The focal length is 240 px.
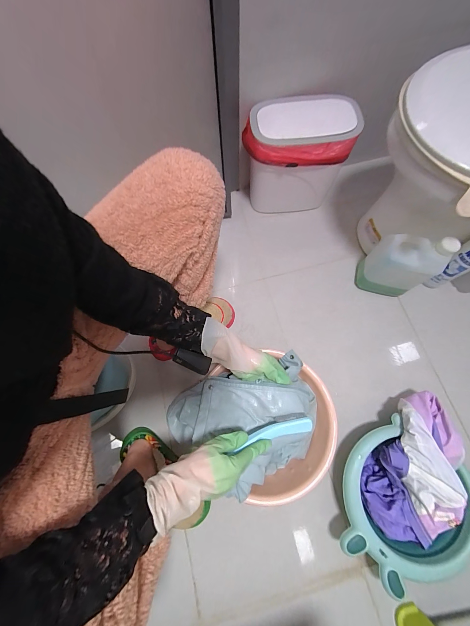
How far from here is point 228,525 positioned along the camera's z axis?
0.629 m

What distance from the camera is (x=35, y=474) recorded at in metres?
0.332

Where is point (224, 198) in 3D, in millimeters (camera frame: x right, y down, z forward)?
(-19, -200, 418)

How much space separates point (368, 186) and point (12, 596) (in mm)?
1227

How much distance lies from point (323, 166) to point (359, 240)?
26.9cm

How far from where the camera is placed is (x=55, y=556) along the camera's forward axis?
9.81 inches

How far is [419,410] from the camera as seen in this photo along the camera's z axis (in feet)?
1.921

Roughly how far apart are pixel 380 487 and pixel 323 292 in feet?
1.774

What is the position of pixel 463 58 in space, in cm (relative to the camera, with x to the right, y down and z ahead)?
(47.8, -53.3, 50.0)

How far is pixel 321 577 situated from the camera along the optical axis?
22.14 inches

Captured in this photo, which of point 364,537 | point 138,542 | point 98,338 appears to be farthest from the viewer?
point 364,537

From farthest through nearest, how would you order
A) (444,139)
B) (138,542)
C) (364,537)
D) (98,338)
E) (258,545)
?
(444,139), (258,545), (364,537), (98,338), (138,542)

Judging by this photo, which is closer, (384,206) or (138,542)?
(138,542)

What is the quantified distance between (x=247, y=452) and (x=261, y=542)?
1.314 ft

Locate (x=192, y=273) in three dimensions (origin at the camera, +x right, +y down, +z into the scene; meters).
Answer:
(-0.082, -0.077, 0.462)

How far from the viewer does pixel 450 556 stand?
51.2 centimetres

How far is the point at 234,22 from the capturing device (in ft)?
1.482

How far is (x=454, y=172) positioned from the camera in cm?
41.4

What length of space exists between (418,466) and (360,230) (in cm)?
67.5

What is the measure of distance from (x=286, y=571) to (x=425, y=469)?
407mm

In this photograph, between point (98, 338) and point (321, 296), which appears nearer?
point (98, 338)

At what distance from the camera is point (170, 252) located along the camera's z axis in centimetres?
38.7

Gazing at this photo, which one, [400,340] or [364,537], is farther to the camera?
[400,340]
